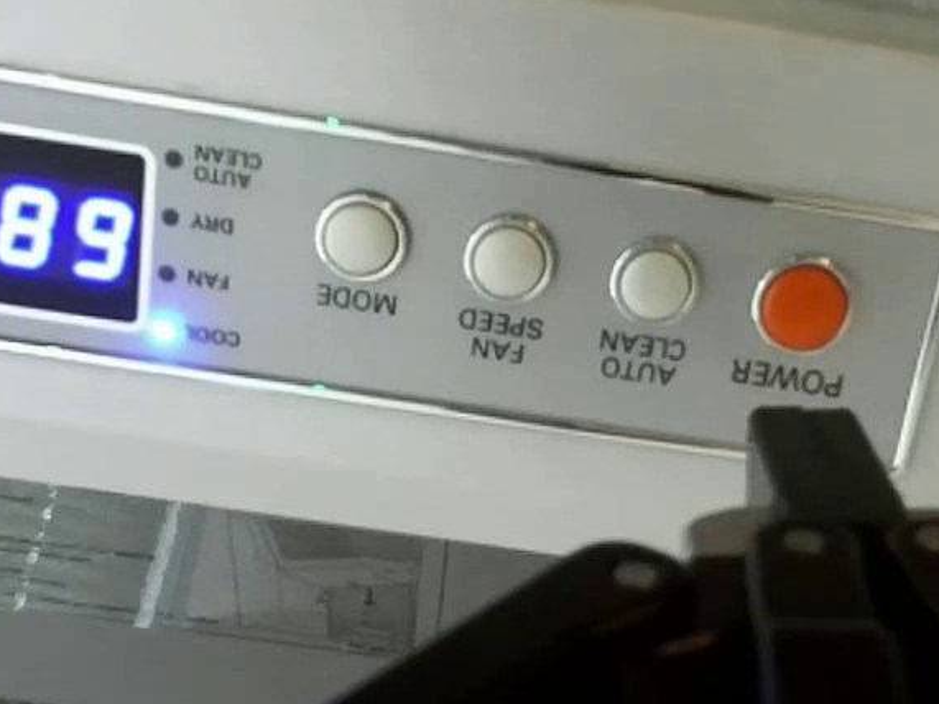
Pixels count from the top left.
Prompt: narrower than 2.7cm, the round red-orange power button? Answer yes or no.
Response: yes

Prompt: How far away does the blue display seen at <20, 216> sit from the point where this was shot? No need to be exact.
Response: It's about 20cm away.

Prompt: Please report the distance between the lens and the round red-orange power button. No need to be exact.
Response: It's about 21cm away.

